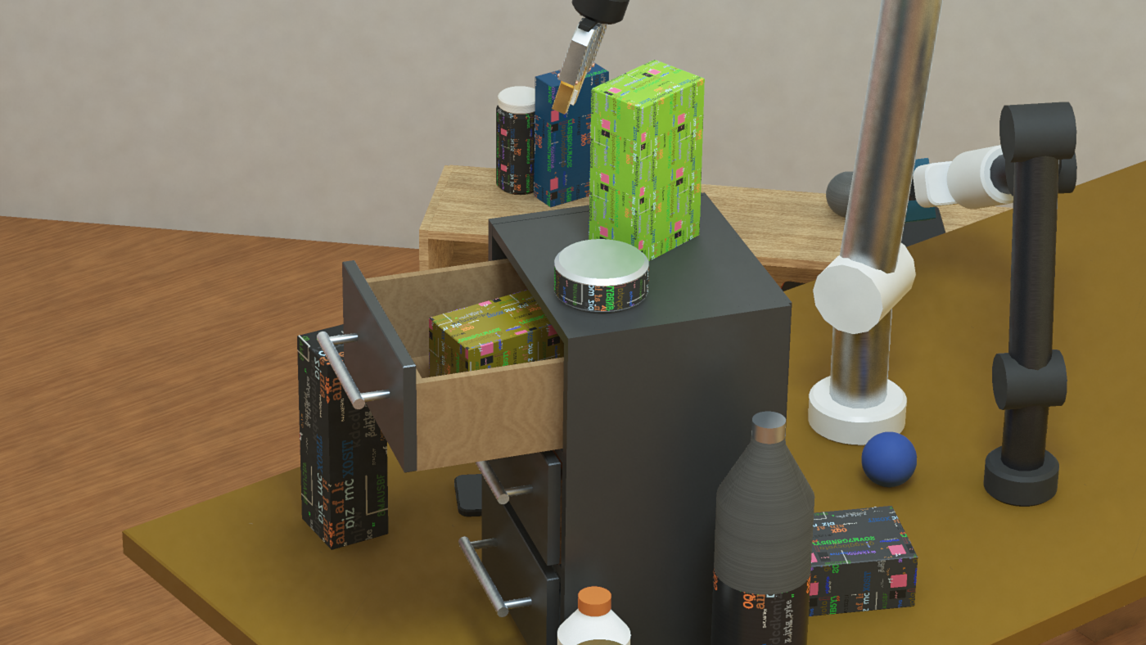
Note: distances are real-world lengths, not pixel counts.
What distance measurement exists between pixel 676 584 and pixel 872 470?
0.402 meters

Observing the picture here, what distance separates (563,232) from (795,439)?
52.9cm

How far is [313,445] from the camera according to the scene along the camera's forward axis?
3.575 meters

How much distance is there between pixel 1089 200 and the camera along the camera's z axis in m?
4.291

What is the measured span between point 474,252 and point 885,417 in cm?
127.9

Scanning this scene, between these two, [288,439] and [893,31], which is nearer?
[893,31]

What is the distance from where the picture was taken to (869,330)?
374.1 cm

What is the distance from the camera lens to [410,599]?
352.1cm

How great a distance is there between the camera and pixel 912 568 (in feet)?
11.480

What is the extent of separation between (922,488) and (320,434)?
629 millimetres

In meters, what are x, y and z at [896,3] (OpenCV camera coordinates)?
(0.317, -0.312, 3.553)

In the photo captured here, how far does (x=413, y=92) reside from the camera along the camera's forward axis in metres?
5.985

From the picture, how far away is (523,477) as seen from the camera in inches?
132.31

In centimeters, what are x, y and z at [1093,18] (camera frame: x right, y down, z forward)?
(82.4, -48.2, 574.9)

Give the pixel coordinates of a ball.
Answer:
[889,459]

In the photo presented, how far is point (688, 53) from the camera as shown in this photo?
588.0 cm

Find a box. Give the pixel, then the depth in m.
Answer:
(647, 158), 3.268 m

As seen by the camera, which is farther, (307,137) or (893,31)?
(307,137)

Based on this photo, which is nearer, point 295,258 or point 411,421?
point 411,421
